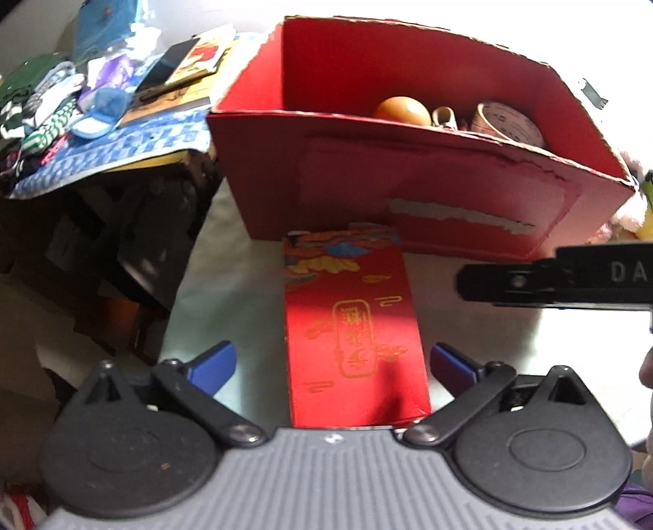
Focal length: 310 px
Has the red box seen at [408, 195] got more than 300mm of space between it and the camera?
No

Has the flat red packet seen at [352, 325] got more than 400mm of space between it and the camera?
No

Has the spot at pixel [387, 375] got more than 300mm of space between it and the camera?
No

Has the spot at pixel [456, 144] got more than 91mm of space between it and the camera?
Yes

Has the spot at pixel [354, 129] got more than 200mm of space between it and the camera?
No

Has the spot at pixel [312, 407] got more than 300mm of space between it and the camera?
No

